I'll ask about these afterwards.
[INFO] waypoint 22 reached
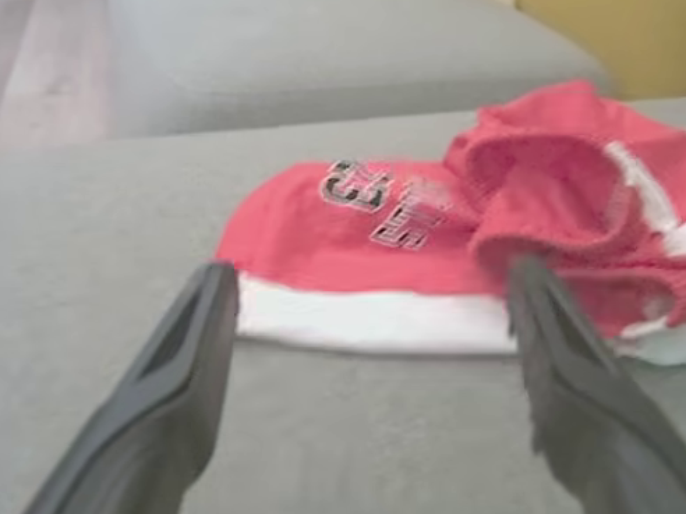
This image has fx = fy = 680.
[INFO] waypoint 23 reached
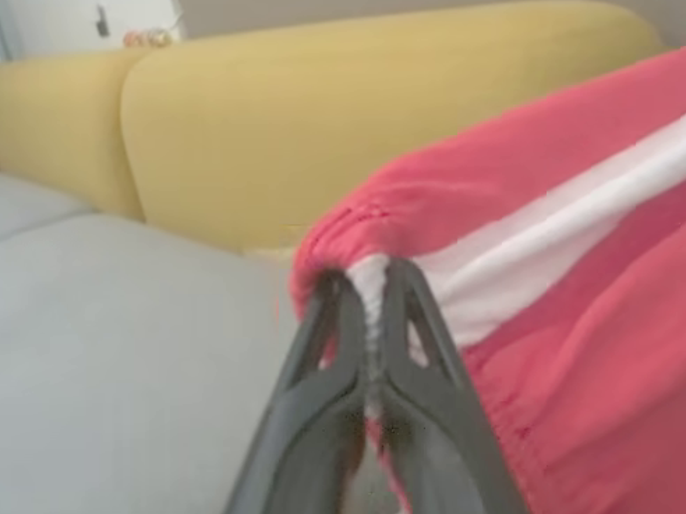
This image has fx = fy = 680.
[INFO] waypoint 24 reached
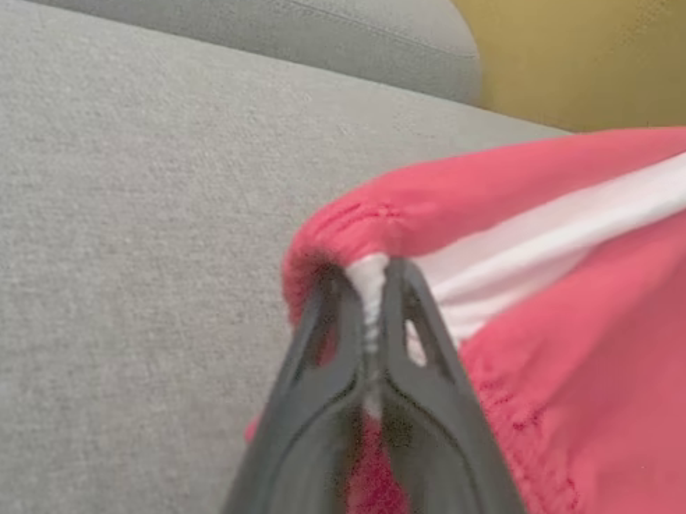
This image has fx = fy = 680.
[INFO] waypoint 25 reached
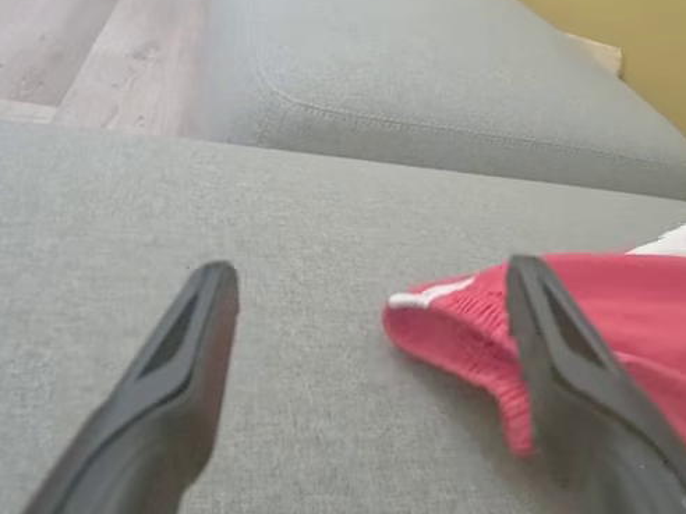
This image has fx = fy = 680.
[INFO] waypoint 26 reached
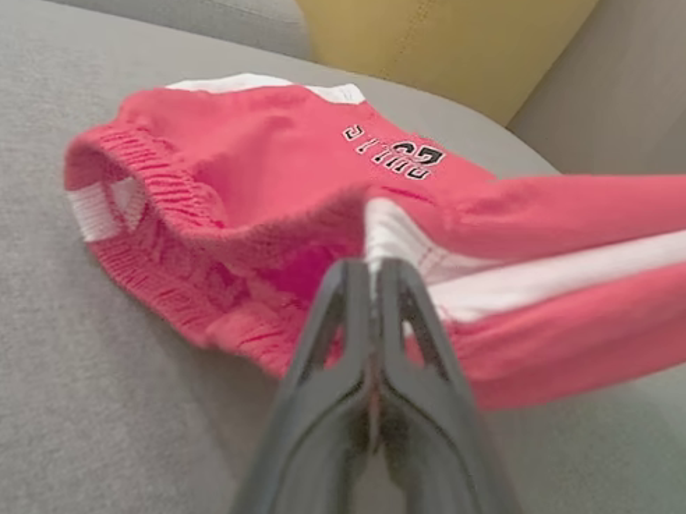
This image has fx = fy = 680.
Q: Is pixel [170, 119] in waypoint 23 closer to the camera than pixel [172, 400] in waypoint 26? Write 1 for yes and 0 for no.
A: 0
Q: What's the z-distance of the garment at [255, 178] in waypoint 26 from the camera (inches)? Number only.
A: 8.8
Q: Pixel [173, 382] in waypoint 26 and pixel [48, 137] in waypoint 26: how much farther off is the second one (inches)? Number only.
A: 2.2
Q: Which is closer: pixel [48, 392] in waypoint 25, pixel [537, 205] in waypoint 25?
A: pixel [48, 392] in waypoint 25
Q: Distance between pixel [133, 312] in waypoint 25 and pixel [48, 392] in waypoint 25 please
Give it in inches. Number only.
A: 2.0
